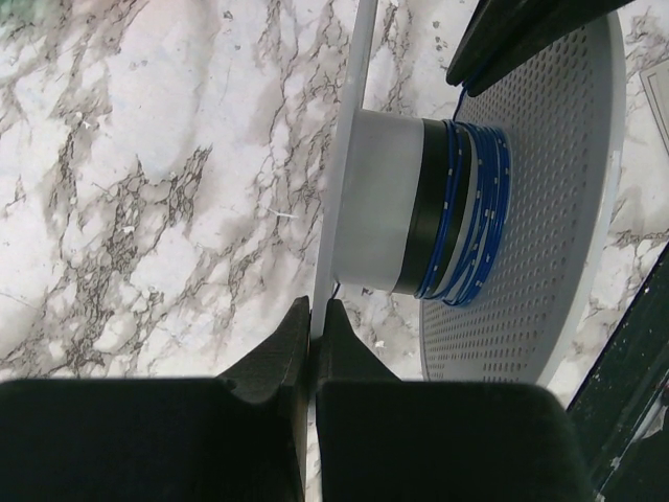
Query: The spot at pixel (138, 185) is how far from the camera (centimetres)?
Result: ~32.2 cm
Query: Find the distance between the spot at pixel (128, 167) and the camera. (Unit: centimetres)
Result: ~32.0 cm
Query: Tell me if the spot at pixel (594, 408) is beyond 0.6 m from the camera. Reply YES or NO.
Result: NO
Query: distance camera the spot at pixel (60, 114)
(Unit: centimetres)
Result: ~31.4 cm
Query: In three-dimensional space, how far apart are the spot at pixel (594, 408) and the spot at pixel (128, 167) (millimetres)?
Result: ~447 mm
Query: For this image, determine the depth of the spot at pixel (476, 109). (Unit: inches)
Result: ~7.4 in
